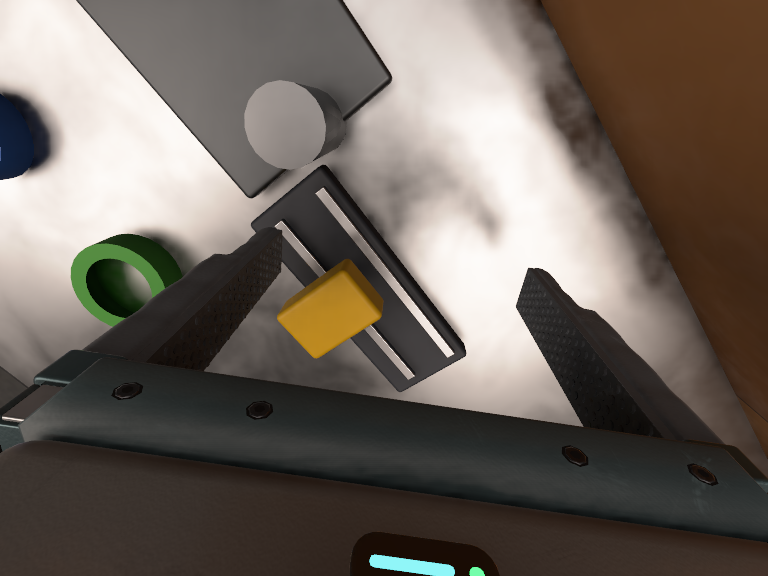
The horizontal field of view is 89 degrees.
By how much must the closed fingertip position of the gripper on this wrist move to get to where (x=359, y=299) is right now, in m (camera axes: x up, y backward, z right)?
(-0.016, 0.002, -0.023)

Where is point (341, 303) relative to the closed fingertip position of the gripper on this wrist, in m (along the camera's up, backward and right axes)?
(-0.018, 0.000, -0.032)

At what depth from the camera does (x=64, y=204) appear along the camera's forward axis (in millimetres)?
260

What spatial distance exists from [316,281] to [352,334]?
3.6 cm

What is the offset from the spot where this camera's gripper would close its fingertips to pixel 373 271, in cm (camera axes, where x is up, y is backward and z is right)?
(0.1, -4.1, -1.6)

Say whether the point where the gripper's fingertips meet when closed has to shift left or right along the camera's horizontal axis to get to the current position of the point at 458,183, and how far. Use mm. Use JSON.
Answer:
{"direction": "right", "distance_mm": 36}

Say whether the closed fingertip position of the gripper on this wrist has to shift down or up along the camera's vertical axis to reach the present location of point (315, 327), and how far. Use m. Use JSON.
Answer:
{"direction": "down", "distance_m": 0.032}

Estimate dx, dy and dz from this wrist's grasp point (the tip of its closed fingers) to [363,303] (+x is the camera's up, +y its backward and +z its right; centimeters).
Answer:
(-1.8, 0.1, -2.1)

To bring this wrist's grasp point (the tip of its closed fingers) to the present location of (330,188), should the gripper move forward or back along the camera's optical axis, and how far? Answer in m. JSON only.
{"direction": "forward", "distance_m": 0.021}

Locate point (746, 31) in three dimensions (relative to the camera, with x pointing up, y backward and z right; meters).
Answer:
(0.069, -0.104, 0.097)

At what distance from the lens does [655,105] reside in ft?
0.531

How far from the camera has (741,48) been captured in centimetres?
10.9

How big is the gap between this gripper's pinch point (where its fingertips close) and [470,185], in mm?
77

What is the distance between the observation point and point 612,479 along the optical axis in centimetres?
6.8

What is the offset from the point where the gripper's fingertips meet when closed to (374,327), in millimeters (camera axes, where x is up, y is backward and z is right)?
(-37, -53, -16)

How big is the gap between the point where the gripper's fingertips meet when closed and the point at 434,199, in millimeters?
64

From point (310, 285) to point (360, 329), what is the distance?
38 mm

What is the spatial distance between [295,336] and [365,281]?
0.050m

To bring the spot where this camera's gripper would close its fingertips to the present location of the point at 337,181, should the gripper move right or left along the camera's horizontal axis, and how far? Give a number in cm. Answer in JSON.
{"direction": "left", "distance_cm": 3.8}

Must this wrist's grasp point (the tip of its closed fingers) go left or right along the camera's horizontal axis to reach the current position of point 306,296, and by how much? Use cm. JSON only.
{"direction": "left", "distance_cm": 5.1}
